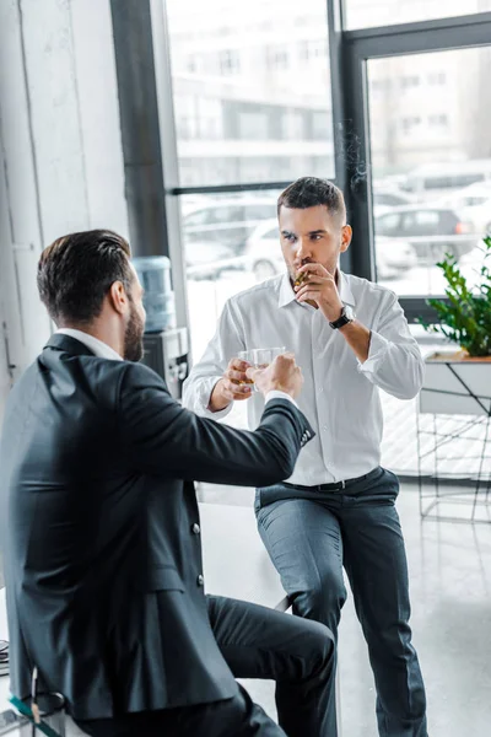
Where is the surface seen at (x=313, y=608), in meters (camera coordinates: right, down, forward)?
(0.15, 0.54, 2.02)

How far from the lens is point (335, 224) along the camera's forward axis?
7.93ft

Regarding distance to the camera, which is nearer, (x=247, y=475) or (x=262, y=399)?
(x=247, y=475)

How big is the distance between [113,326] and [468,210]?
2762 mm

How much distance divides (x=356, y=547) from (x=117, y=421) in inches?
38.6

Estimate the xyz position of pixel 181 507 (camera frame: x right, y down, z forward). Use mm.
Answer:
(-115, 248, 1599)

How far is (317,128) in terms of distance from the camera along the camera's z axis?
416cm

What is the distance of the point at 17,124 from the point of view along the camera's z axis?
4.55 meters

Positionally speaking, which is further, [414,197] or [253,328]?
[414,197]

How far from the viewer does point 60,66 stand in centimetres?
438

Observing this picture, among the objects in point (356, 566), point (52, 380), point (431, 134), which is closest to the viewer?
point (52, 380)

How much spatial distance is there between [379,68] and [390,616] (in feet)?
8.92

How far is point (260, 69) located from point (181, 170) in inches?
24.9

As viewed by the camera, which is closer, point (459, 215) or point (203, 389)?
point (203, 389)

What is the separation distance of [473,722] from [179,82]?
3245 millimetres

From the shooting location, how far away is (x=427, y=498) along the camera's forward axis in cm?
418

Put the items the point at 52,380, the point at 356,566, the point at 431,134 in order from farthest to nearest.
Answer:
the point at 431,134, the point at 356,566, the point at 52,380

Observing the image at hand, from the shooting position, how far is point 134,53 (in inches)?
167

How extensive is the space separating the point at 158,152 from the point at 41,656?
128 inches

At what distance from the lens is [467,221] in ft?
13.3

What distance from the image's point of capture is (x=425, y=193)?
4086 millimetres

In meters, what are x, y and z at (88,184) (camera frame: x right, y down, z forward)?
(-0.78, -0.91, 4.45)

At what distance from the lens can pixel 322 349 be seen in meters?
2.44
